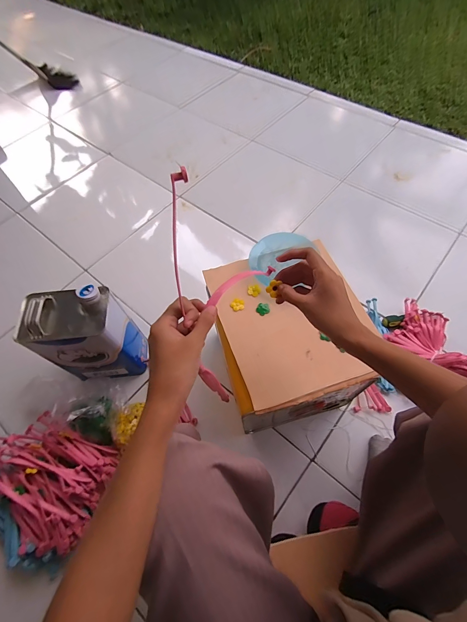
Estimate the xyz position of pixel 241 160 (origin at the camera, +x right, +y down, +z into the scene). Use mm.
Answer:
(29, -566, 1137)

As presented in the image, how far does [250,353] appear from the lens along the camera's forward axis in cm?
49.7

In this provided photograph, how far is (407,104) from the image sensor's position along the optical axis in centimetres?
160.0

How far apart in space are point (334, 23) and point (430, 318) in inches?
88.35

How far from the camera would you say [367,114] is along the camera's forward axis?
119.0 centimetres

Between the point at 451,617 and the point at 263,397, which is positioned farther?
the point at 263,397

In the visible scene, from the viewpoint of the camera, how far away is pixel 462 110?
1528 mm

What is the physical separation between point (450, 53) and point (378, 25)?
47.3cm

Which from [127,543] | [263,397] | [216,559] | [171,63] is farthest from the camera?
[171,63]

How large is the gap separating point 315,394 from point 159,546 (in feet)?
0.938

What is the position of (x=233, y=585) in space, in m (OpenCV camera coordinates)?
(0.000, 0.243, 0.268)

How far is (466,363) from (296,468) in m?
0.405

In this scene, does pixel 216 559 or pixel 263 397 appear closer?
pixel 216 559

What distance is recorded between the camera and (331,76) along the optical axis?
170.9 centimetres

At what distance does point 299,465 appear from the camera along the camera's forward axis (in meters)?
0.619

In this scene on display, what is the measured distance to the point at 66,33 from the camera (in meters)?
1.748

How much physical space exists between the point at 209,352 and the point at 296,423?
275 mm

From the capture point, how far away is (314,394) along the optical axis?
45.8 cm

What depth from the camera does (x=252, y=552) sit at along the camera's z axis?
0.965 feet

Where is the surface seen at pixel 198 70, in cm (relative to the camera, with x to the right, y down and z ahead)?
(-16.3, -112.3, 140.9)

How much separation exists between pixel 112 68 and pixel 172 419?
196.5 centimetres

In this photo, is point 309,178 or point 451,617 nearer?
point 451,617

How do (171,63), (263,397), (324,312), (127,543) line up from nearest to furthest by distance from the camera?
1. (127,543)
2. (324,312)
3. (263,397)
4. (171,63)
